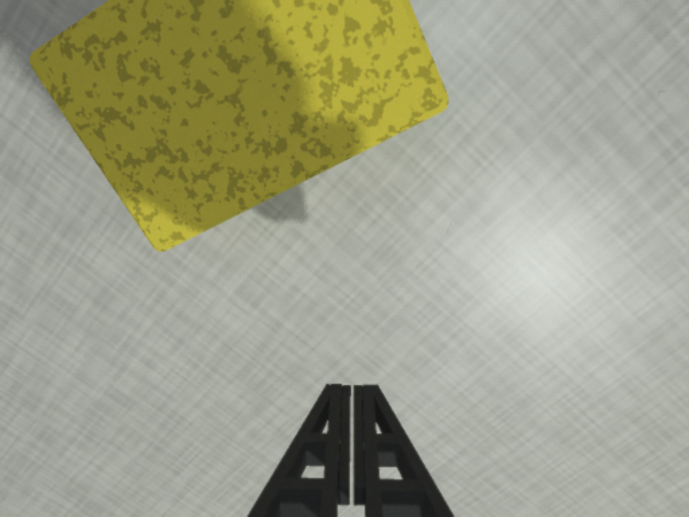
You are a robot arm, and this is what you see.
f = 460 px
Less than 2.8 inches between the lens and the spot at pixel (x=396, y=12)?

No.

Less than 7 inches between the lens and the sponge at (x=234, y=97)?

Yes.

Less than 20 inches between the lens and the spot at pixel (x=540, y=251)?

Yes.

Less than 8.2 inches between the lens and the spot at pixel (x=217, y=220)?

Yes.

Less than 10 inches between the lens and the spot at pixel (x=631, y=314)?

Yes.

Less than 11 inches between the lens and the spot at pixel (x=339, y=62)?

Yes.

